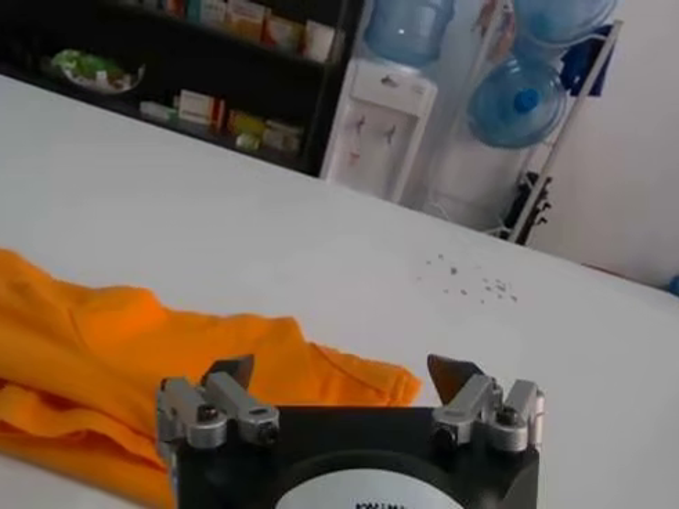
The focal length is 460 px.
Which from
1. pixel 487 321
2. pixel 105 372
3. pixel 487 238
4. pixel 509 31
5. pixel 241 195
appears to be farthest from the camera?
pixel 509 31

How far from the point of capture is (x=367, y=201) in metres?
0.642

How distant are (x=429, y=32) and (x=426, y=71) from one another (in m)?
0.262

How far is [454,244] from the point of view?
0.593m

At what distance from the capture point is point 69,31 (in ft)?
6.185

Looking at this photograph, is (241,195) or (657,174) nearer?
(241,195)

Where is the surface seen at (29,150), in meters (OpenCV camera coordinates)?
(-0.350, -0.118, 0.501)

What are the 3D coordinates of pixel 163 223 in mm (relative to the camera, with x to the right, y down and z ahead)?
(-173, -31, 444)

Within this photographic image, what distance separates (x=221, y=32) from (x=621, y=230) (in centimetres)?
171.0

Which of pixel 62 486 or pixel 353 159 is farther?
pixel 353 159

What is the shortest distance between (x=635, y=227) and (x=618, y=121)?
0.441m

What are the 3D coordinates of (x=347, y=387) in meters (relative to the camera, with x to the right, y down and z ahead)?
(0.005, 0.091, 0.313)

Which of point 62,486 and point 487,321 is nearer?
point 62,486

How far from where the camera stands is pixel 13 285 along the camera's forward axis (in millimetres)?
290

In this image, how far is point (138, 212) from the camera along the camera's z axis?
449 millimetres

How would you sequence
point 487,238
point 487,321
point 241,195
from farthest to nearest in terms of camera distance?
1. point 487,238
2. point 241,195
3. point 487,321

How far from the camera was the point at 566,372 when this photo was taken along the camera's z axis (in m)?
0.415

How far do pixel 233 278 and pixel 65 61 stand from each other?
180.0cm

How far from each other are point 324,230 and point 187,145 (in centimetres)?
25.8

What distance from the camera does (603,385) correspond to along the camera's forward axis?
41.4 centimetres

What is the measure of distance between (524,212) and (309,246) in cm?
128.8

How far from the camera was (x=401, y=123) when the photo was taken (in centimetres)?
150.3

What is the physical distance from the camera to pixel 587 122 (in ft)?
5.655
